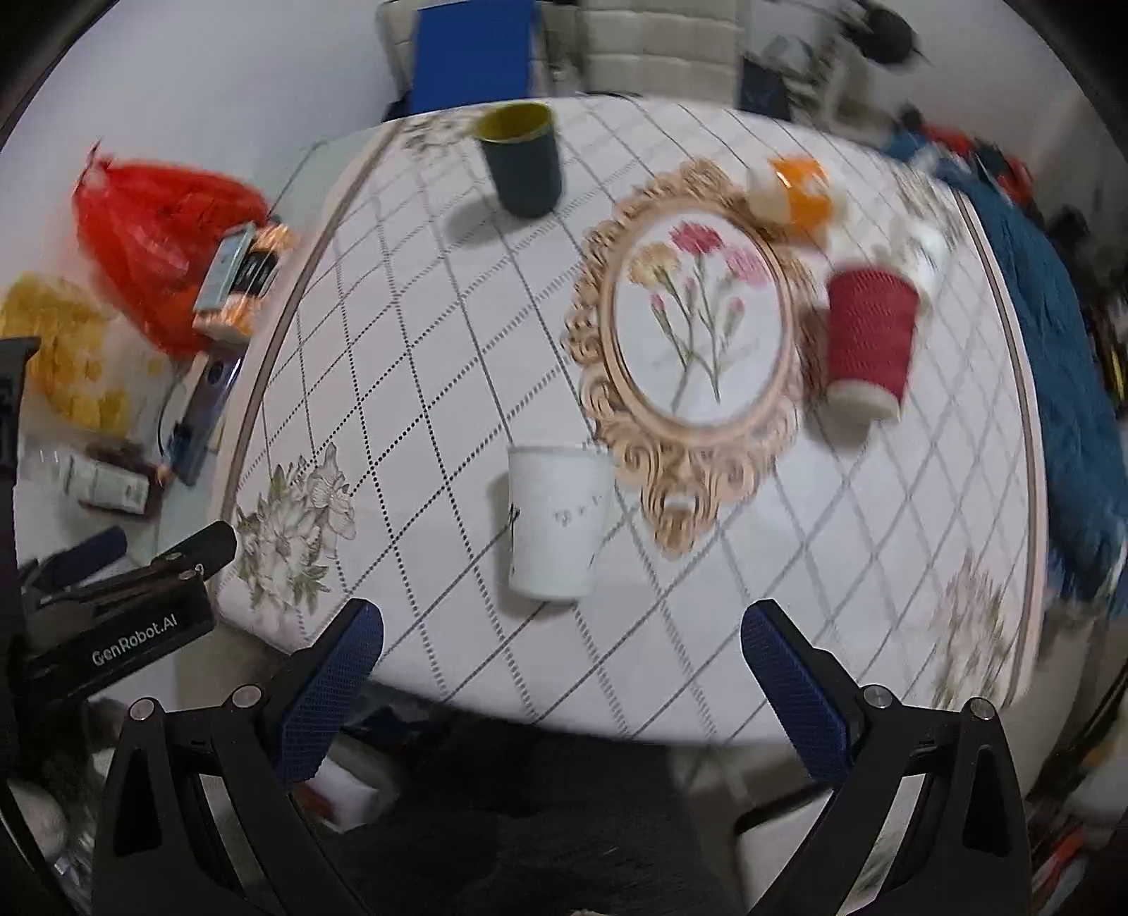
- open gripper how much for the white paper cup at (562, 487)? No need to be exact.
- about 2 inches
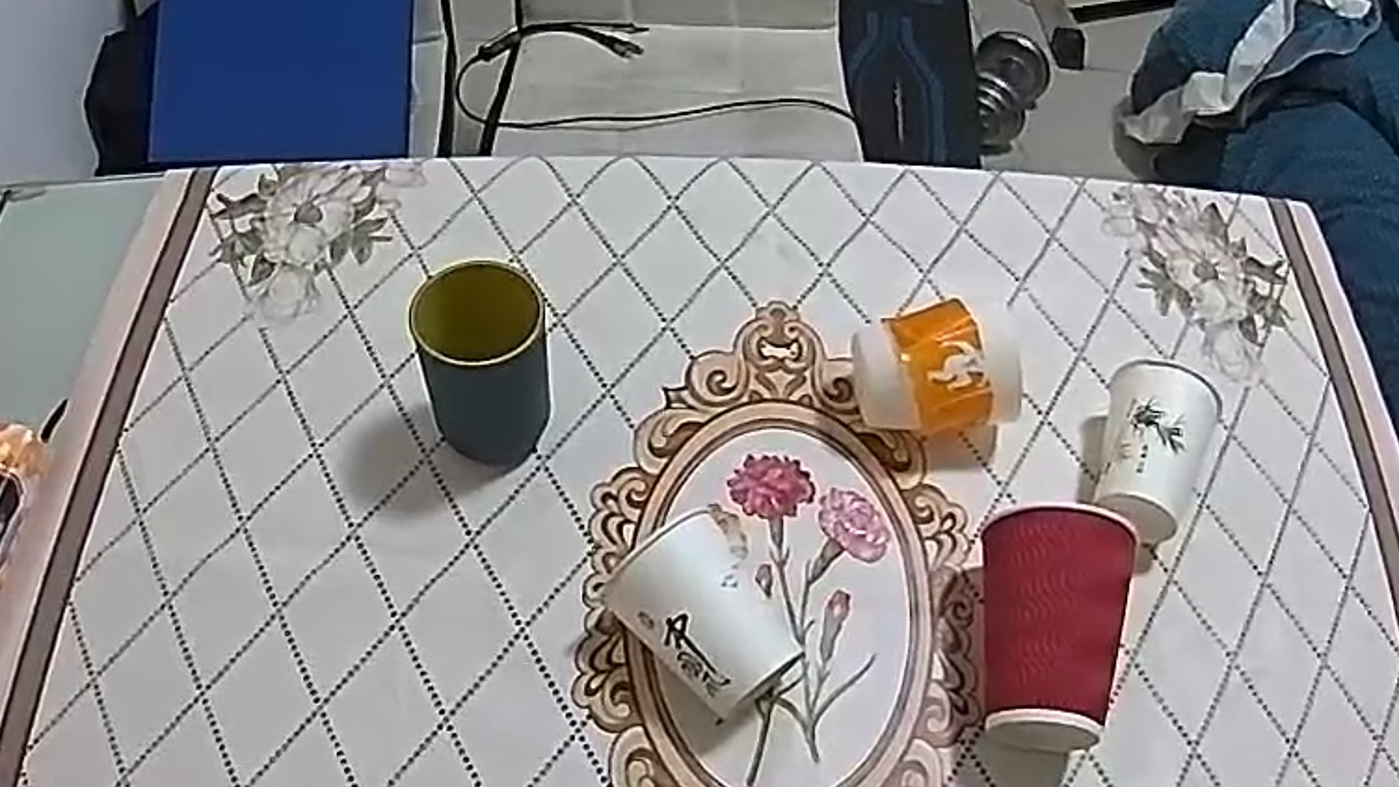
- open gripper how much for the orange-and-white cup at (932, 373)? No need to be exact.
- about 3 inches
